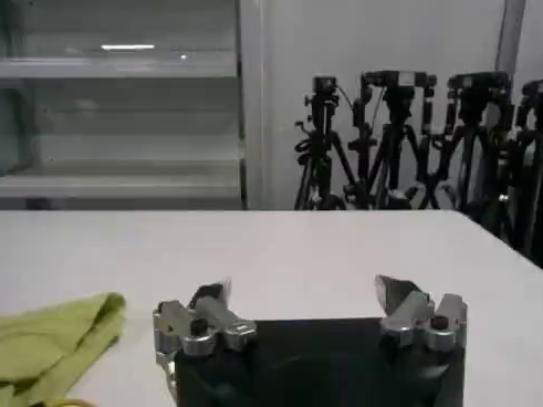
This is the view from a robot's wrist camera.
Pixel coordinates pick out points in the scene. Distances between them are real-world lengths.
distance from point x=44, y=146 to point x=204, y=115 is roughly sixty-seven centimetres
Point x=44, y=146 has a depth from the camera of one hundred fifty-six centimetres.
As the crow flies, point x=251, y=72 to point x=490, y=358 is eighty-nine centimetres.
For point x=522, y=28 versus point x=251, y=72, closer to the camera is point x=251, y=72.
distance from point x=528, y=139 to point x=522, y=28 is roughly fifty-eight centimetres
